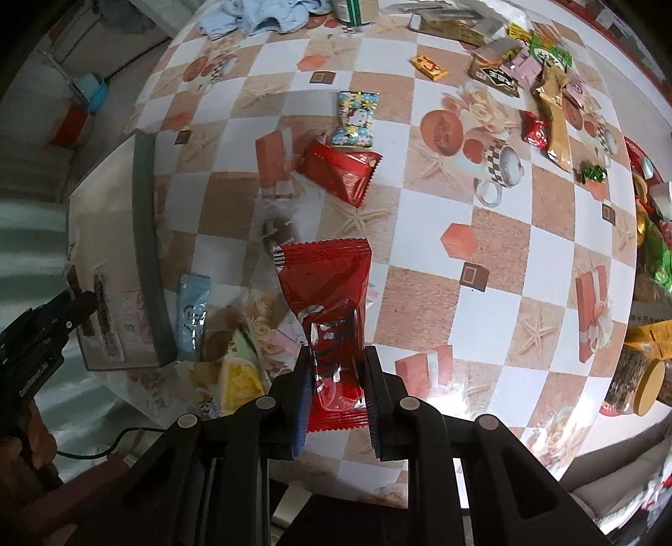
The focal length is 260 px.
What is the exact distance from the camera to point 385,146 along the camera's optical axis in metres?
0.201

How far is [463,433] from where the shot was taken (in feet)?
0.207

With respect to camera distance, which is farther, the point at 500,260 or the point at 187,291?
the point at 187,291

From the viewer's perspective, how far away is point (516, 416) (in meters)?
0.194

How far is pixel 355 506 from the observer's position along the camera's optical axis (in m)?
0.217

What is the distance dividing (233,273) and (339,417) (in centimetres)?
16.9

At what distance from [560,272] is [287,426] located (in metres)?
0.261

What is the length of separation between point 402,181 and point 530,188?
0.128 meters

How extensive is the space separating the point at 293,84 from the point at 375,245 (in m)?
0.196

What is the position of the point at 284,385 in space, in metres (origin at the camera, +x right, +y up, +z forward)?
(-0.020, -0.036, 0.089)

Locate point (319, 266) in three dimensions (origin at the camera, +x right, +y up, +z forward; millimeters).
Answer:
(-8, 8, 107)

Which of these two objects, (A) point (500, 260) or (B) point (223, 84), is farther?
(B) point (223, 84)

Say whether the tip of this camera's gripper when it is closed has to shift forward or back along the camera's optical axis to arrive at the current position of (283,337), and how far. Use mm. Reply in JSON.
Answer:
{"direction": "forward", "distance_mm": 94}

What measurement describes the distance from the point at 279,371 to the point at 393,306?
119 mm

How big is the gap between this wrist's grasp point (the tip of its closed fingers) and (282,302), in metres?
0.108

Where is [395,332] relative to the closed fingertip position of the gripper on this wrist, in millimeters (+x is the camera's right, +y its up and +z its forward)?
(46, -1, 80)

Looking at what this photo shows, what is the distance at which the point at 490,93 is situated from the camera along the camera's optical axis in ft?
0.587

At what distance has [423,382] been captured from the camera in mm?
208

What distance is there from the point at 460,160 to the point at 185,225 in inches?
10.85

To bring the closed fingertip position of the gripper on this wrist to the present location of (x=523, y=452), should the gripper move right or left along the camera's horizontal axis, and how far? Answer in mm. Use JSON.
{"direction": "right", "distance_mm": 49}

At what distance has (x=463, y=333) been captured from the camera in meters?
0.200

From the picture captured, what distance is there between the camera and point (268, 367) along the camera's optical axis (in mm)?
228

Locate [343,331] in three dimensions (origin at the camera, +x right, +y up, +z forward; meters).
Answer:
(0.002, -0.018, 0.106)

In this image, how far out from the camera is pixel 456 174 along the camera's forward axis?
7.61 inches
